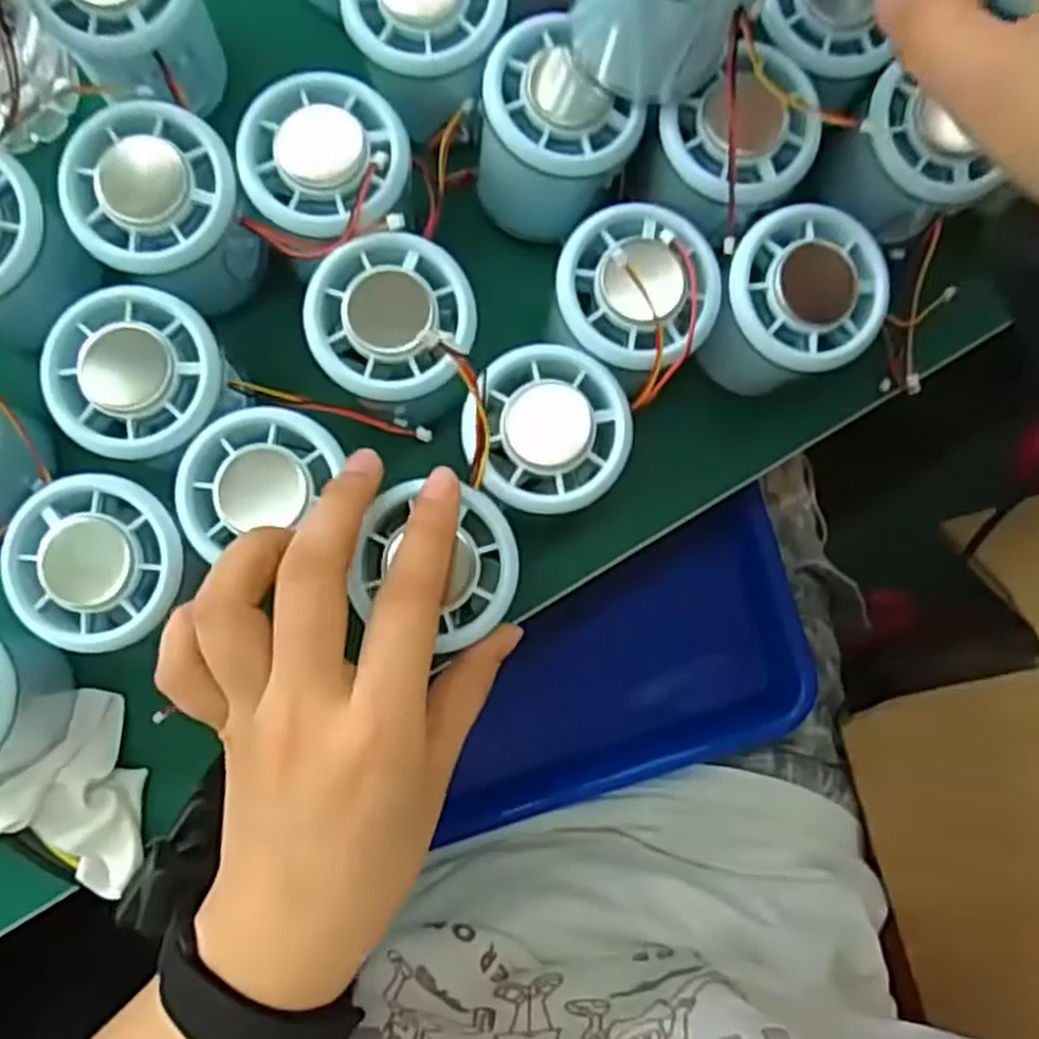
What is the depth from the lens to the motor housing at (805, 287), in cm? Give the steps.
Opposite edges: (721, 307), (889, 306)
Actual span parallel to the image plane ≈ 6.3 cm
Span in pixels = √((889 - 721)² + (307 - 306)²) = 168 px
Focal length ≈ 820 px
Depth = focal length · actual span / span in pixels = 820 · 6.3 / 168 = 30.8 cm
